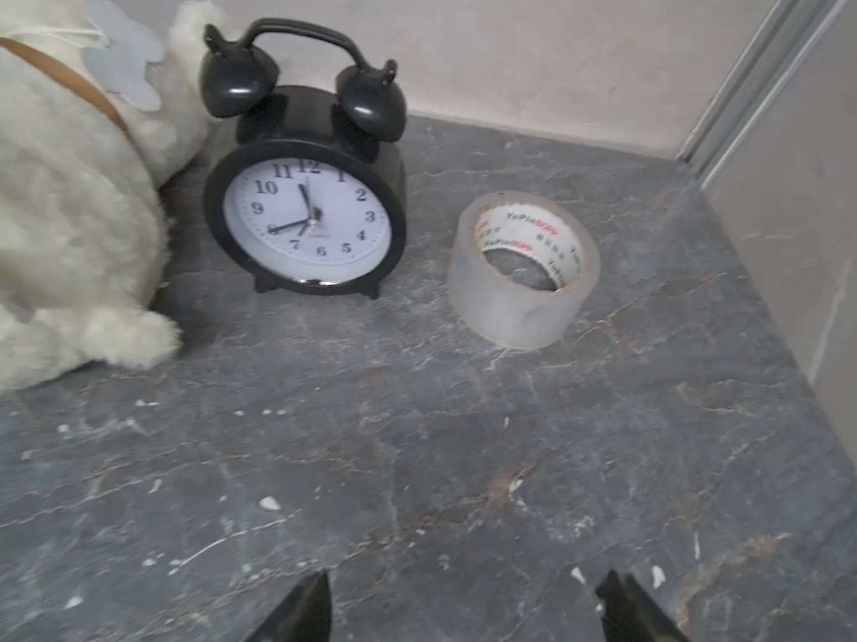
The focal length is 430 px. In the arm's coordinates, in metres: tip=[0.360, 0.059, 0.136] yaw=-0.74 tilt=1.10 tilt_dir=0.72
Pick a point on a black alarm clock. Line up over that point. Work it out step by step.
Black alarm clock: pixel (306, 217)
Spot straight below the gripper: (416, 635)
Error right in the image: about -0.083 m
Error up in the image: about 0.177 m
Image right, in the arm's axes = (cos(yaw), sin(yaw)) = (cos(-0.74), sin(-0.74)) = (0.738, -0.674)
Image up, in the arm's axes = (-sin(yaw), cos(yaw)) = (0.674, 0.738)
Move = error right * image right + error up * image up = -0.083 * (0.738, -0.674) + 0.177 * (0.674, 0.738) = (0.058, 0.187) m
New position = tip + move = (0.360, 0.059) + (0.058, 0.187) = (0.418, 0.246) m
Length of the move = sqrt(0.058^2 + 0.187^2) = 0.196 m
Lined up already (within 0.02 m)? 0.196 >= 0.02, so no
